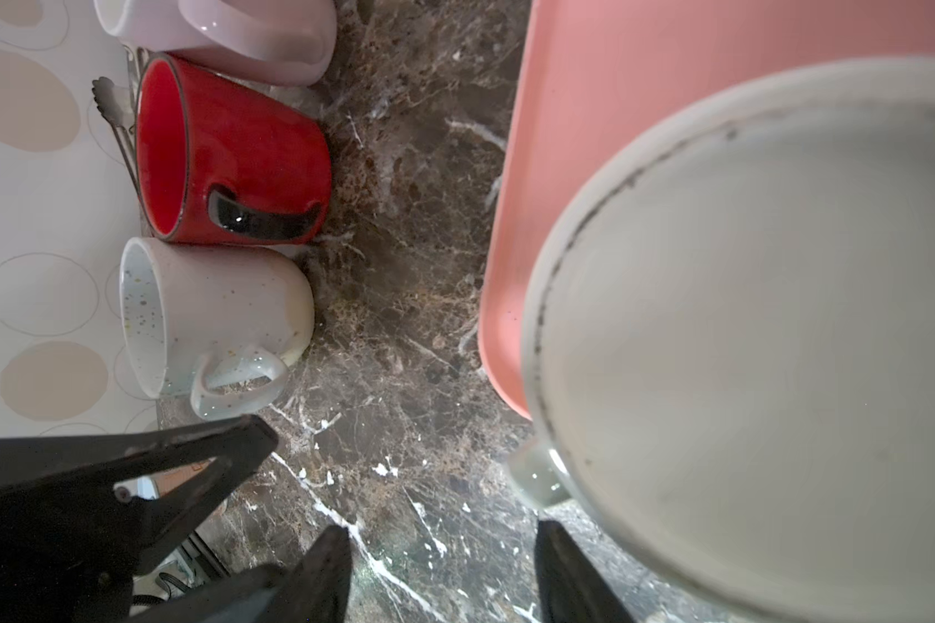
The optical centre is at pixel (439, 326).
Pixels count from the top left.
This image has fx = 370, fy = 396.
Tell me the x, y, z offset in cm from the gripper's fingertips to the red mug, along camera axes x right, y down, z forward. Answer: -10.7, -13.4, 9.5
